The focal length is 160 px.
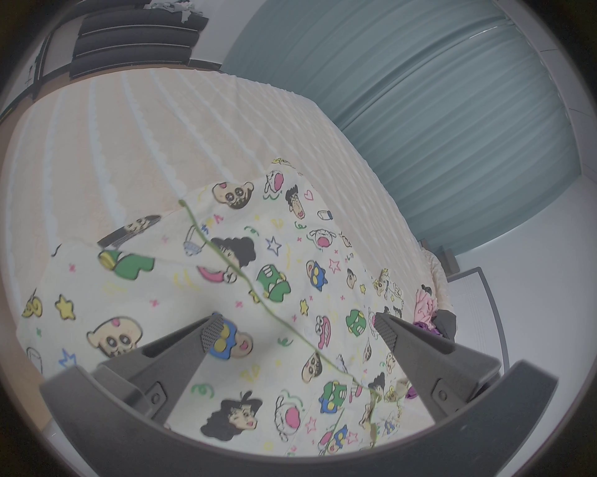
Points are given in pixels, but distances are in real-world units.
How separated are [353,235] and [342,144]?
2.051 ft

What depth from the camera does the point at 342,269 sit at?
0.294 metres

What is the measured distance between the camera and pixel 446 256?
1.297 metres

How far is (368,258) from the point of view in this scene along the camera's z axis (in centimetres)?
39.8

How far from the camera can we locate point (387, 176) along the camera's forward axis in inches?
48.76

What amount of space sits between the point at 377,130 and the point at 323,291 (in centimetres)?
140.0

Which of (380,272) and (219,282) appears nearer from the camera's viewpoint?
(219,282)

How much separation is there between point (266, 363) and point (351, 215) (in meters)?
0.399

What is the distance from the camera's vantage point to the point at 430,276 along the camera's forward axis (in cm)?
94.0

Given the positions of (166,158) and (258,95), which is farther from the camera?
(258,95)

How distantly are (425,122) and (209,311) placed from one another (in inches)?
63.64

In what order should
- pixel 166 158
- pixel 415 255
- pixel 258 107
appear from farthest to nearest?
pixel 415 255 > pixel 258 107 > pixel 166 158

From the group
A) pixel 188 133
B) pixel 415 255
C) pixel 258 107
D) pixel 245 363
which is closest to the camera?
pixel 245 363

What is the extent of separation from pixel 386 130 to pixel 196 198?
1455 millimetres

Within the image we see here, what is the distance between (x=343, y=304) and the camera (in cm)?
26.1

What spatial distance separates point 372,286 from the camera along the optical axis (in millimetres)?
338

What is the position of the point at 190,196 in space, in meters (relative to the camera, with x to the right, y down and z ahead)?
(-0.127, -0.049, 0.166)

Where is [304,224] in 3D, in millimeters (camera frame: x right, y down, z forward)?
(11, -23, 278)

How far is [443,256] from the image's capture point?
4.350ft

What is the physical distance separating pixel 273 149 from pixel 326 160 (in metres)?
0.238

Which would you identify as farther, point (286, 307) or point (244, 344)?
point (286, 307)

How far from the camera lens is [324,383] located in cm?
16.9

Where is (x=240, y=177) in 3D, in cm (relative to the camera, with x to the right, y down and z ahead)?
(-9.0, -9.4, 23.5)
